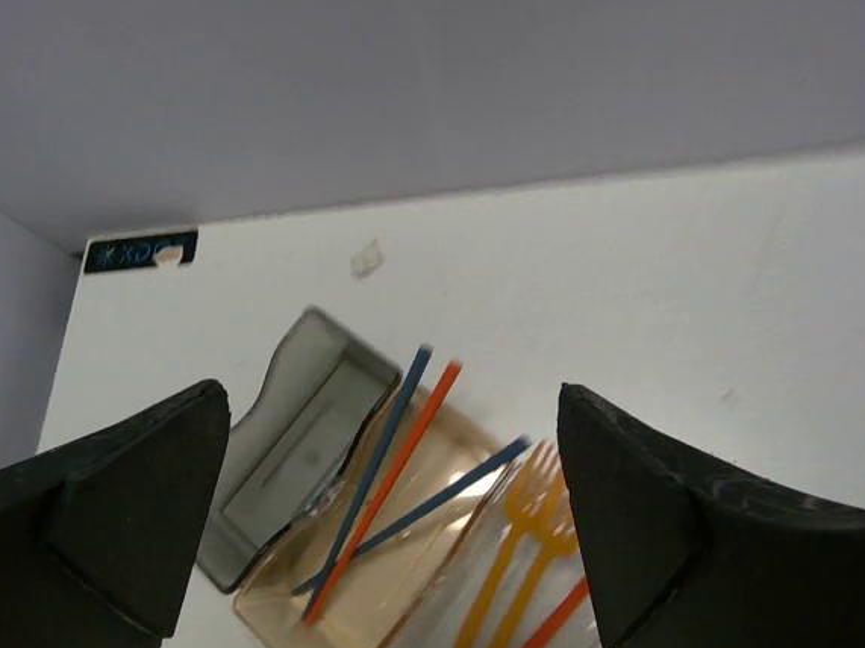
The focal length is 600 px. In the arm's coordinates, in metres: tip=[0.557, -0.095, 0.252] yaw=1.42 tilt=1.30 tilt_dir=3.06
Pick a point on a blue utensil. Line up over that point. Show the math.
Blue utensil: at (521, 444)
Going straight down, the gripper lands at: (482, 498)
Error right in the picture ≈ 0.023 m
Error up in the picture ≈ 0.026 m
Picture right, in the arm's axes = (cos(yaw), sin(yaw)) = (cos(1.42), sin(1.42)) = (0.150, 0.989)
Picture up, in the arm's axes = (-sin(yaw), cos(yaw)) = (-0.989, 0.150)
Move = error right · picture right + error up · picture up = 0.023 · (0.150, 0.989) + 0.026 · (-0.989, 0.150) = (-0.022, 0.027) m
Goal = tip + move = (0.557, -0.095) + (-0.022, 0.027) = (0.535, -0.068) m
Distance to move = √((-0.022)² + 0.027²) = 0.035 m
Lined up before the move (within 0.02 m)? 0.035 ≥ 0.02, so no
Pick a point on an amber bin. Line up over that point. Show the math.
Amber bin: at (370, 603)
Going straight down, the gripper lands at: (482, 498)
Error right in the picture ≈ -0.078 m
Error up in the picture ≈ -0.053 m
Picture right, in the arm's axes = (cos(yaw), sin(yaw)) = (cos(1.42), sin(1.42)) = (0.150, 0.989)
Picture up, in the arm's axes = (-sin(yaw), cos(yaw)) = (-0.989, 0.150)
Move = error right · picture right + error up · picture up = -0.078 · (0.150, 0.989) + (-0.053) · (-0.989, 0.150) = (0.041, -0.085) m
Goal = tip + move = (0.557, -0.095) + (0.041, -0.085) = (0.598, -0.180) m
Distance to move = √(0.041² + (-0.085)²) = 0.094 m
Lined up before the move (within 0.02 m)? 0.094 ≥ 0.02, so no
